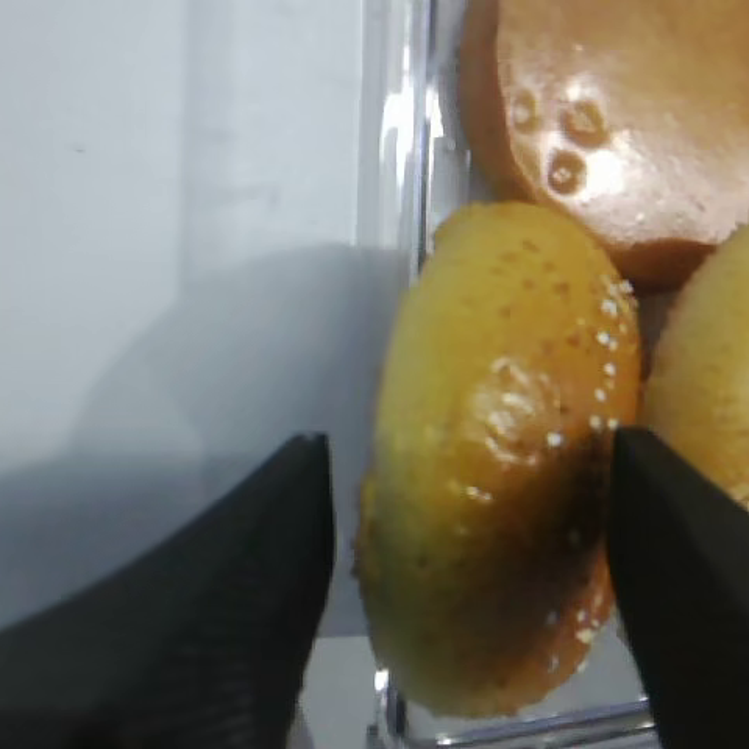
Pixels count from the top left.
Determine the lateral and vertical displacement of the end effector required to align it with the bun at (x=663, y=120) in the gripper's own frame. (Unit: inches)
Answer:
Go 1.8 inches right and 2.1 inches up.
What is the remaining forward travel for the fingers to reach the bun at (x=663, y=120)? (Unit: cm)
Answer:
Approximately 7.4 centimeters.
